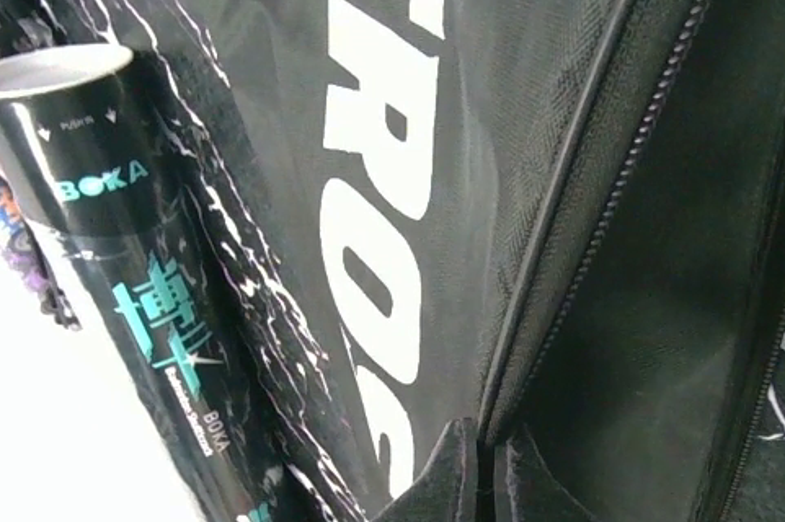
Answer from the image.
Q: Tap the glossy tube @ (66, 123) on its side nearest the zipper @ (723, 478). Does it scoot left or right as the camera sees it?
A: left
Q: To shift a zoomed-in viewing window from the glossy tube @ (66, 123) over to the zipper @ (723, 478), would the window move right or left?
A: right
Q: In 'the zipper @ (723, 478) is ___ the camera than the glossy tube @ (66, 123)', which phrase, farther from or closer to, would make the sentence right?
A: closer to
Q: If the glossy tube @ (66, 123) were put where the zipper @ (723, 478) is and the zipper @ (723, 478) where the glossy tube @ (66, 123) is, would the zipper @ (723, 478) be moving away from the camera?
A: yes
